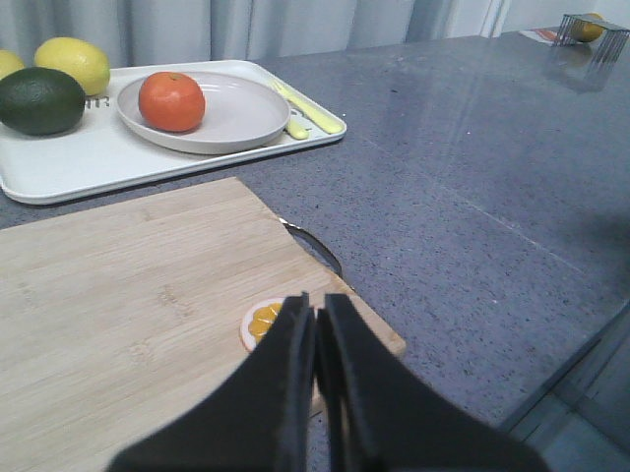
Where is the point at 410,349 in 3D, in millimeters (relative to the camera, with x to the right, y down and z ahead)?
(68, 96, 344)

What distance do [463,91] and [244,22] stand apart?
0.382m

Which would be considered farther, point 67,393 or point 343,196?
point 343,196

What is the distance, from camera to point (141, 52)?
0.730m

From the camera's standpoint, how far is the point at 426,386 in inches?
3.05

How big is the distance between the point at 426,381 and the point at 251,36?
650mm

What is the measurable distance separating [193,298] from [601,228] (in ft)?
1.424

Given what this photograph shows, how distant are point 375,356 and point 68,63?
0.574m

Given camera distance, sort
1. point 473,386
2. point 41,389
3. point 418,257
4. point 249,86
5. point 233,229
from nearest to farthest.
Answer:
point 41,389 → point 473,386 → point 233,229 → point 418,257 → point 249,86

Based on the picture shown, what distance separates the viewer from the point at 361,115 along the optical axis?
68.5cm

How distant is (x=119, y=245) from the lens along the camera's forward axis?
0.368m

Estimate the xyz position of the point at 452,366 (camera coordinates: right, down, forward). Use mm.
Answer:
(95, 106, 338)

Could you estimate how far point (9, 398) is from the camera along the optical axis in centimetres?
25.7

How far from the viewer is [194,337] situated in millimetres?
307

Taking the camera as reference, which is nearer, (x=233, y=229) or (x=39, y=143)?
(x=233, y=229)

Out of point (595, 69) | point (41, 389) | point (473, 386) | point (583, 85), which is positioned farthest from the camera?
point (595, 69)

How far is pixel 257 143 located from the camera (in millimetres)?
529

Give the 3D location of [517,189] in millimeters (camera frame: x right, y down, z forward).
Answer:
(235, -29, 566)

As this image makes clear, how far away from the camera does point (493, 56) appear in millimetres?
1050

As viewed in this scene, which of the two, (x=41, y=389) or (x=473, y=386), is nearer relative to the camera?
(x=41, y=389)

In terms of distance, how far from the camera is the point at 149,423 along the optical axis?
258 millimetres

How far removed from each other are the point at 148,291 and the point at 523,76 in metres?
0.872

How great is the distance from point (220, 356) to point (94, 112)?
39.1 cm
